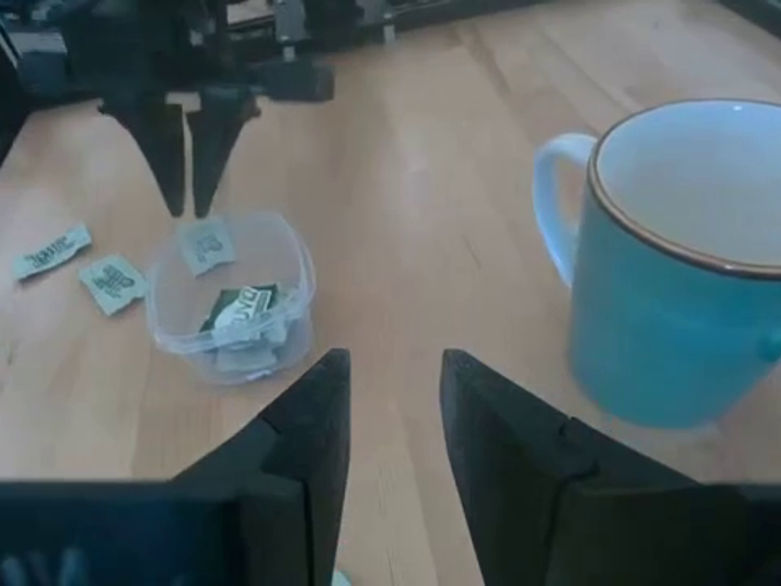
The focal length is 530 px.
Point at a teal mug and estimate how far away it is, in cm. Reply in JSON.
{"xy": [715, 254], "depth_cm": 15.7}
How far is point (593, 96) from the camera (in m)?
0.43
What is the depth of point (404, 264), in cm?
33.7
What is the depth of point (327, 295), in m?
0.33
